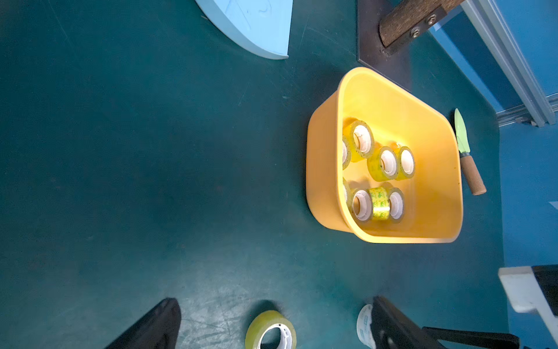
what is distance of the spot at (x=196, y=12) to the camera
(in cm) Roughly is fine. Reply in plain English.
The spot at (x=196, y=12) has a depth from the camera of 18 cm.
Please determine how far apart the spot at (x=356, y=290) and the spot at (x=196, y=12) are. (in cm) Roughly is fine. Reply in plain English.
The straight-line distance between the spot at (x=356, y=290) and the spot at (x=196, y=12) is 33 cm.
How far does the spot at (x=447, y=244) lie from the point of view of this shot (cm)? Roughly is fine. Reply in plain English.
From the lens, the spot at (x=447, y=244) is about 37 cm away.
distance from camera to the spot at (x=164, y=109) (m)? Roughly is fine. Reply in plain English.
The estimated depth of the spot at (x=164, y=109) from the camera is 0.16 m.
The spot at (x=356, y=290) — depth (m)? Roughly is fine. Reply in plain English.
The spot at (x=356, y=290) sits 0.24 m from the camera.
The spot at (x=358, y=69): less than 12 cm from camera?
No.
